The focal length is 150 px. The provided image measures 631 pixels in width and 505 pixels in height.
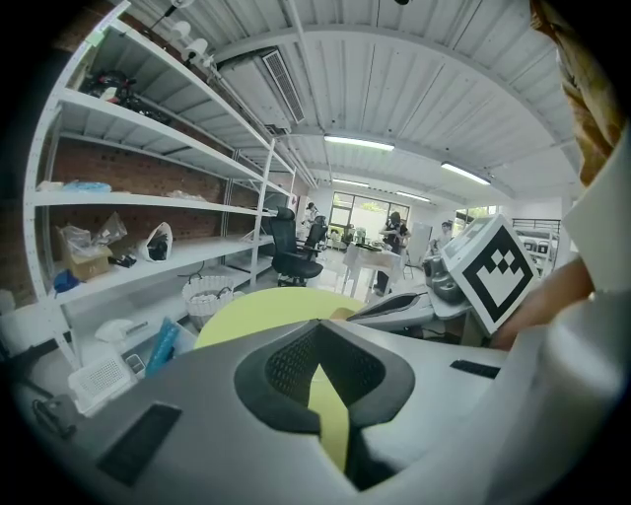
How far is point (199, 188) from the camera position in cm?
146.4

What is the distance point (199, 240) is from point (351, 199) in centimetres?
503.2

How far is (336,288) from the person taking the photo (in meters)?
2.657

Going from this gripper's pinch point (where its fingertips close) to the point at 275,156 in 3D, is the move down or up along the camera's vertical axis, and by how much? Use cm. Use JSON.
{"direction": "up", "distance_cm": 139.6}

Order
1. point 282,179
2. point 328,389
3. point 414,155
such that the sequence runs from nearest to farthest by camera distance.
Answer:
point 328,389, point 414,155, point 282,179

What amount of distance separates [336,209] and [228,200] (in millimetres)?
4172

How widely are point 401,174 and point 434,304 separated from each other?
4998 mm

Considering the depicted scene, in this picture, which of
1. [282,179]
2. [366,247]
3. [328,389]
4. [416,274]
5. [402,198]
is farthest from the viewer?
[402,198]

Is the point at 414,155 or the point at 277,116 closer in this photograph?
the point at 277,116

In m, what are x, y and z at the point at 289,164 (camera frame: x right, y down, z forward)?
(-0.763, -2.406, 3.762)

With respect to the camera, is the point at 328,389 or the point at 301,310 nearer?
the point at 328,389

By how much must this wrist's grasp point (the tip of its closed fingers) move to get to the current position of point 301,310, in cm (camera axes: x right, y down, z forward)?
(-6.1, 15.0, 37.7)

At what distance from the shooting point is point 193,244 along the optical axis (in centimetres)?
131.0

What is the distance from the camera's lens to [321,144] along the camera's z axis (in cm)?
314.4

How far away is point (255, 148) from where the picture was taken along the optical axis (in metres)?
1.698

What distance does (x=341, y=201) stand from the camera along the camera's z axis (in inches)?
213.09

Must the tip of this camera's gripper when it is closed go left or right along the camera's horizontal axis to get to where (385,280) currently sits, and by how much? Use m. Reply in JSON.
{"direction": "right", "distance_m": 1.264}

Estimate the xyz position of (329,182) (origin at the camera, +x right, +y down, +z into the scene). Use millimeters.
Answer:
(492, -2584, 5365)

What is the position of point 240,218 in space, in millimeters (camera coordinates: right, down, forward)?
(-1349, -569, 2419)

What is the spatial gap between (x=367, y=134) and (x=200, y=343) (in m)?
3.443

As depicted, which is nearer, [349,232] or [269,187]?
[269,187]

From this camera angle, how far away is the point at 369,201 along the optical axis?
5.321 meters

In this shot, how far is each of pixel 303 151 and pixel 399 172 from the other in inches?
111.74

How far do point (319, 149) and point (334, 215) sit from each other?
8.284ft

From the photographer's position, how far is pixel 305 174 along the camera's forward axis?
4481mm

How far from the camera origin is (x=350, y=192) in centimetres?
534.0

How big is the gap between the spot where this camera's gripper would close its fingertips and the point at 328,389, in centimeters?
25.1
